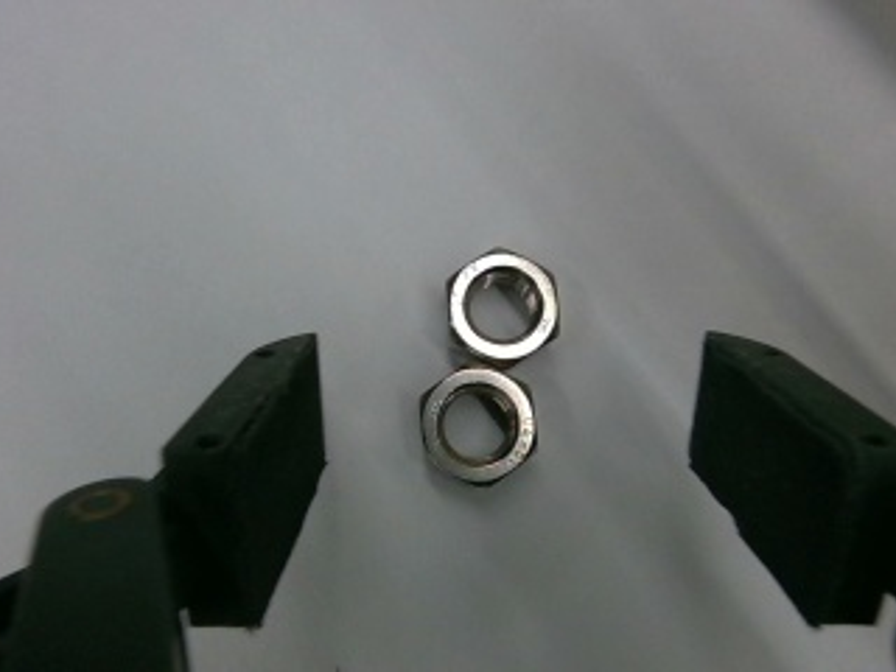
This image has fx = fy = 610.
Query: Would the small pale nut seen at (502,273) go between two walls 4 cm apart?
Result: Yep
Query: At what distance from the camera does the small pale nut seen at (502,273) appear?
Result: 12.2 cm
